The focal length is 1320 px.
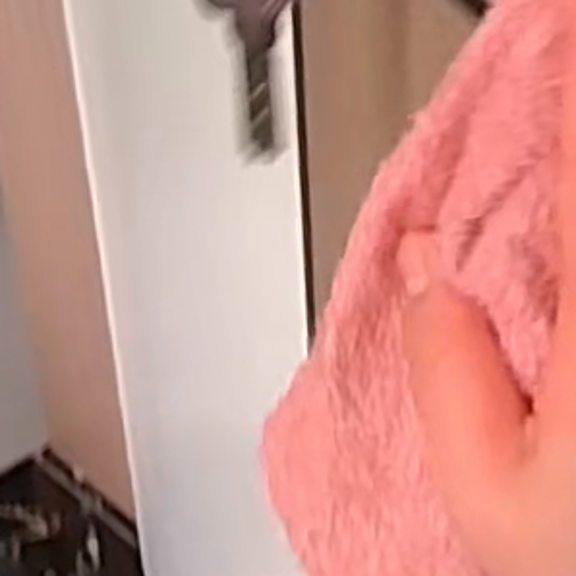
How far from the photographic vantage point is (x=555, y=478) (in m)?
0.26

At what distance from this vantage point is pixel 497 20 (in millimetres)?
238

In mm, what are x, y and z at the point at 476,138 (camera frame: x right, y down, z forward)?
(36, -29, 251)

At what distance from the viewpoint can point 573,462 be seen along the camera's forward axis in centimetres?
25.8

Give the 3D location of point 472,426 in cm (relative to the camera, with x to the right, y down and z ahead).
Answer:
(3.8, 2.9, 27.3)

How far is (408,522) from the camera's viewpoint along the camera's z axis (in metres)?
0.31

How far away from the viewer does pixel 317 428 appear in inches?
12.05

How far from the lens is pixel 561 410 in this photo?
0.26 meters

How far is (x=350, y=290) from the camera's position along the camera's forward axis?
297 mm

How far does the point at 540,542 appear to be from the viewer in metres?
0.27

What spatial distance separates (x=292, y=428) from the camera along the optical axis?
30.9 centimetres

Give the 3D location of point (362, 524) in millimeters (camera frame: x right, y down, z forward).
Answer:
(18, 56, 313)
